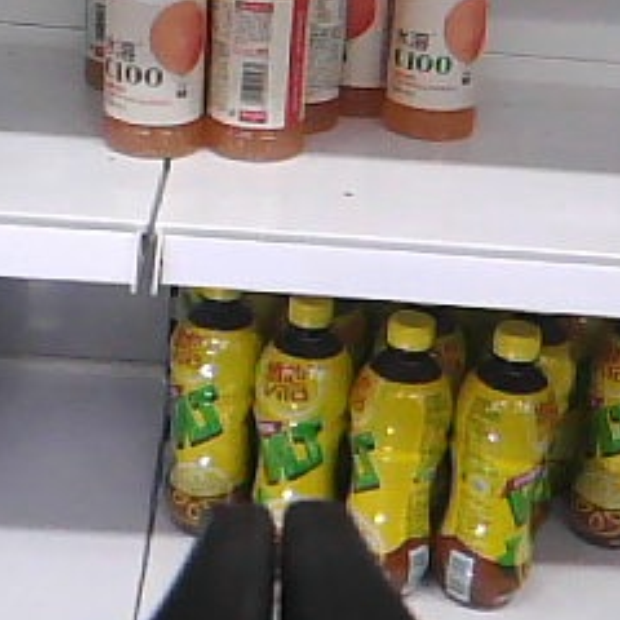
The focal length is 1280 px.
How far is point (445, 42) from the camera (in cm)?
84.3
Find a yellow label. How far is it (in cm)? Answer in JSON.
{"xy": [399, 419], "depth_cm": 83.6}
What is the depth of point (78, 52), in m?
0.993
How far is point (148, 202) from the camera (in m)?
0.743
